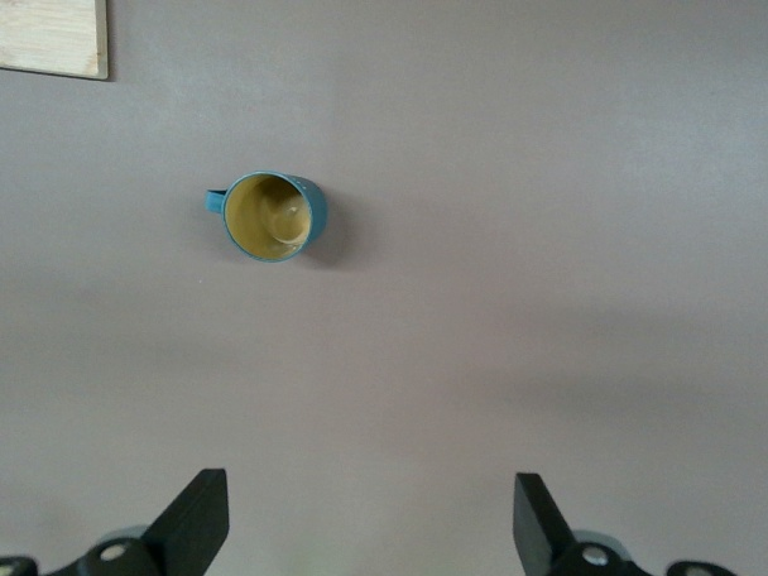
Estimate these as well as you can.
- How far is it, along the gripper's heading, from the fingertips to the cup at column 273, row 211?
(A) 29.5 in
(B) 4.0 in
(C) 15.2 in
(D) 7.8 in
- (C)
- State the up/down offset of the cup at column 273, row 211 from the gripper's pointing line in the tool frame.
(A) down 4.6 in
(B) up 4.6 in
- (B)
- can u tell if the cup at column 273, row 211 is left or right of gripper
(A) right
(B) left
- (B)
